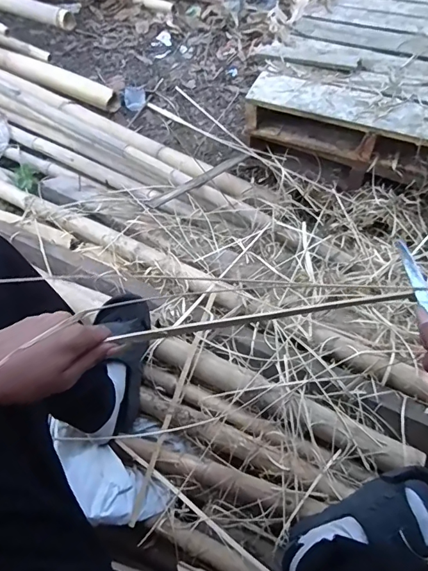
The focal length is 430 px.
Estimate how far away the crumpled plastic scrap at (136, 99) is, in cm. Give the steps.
Opposite edges: (134, 86), (134, 112)
Physical span ≈ 9.6 cm
Span in the image = 112 − 86 = 26 px
Distance = focal length × physical span / span in the image = 430 × 9.6 / 26 = 158.8 cm
